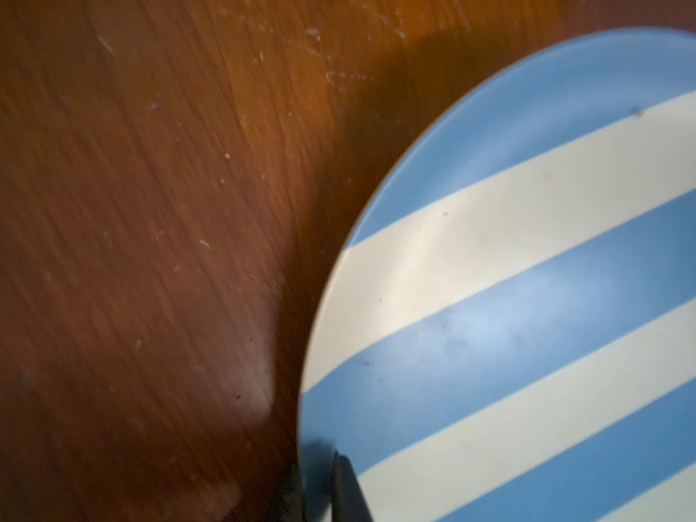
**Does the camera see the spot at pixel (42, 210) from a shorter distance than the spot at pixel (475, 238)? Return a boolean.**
true

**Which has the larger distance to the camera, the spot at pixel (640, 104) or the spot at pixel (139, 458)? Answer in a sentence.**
Comparing the spot at pixel (640, 104) with the spot at pixel (139, 458), the object at greater depth is the spot at pixel (640, 104).

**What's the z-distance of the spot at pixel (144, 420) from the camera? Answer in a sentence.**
Seen from the camera, the spot at pixel (144, 420) lies at a depth of 7.5 centimeters.

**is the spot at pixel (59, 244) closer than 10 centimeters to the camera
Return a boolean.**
true

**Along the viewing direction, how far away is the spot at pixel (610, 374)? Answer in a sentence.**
Measured from the camera, the spot at pixel (610, 374) is 12.4 centimeters away.

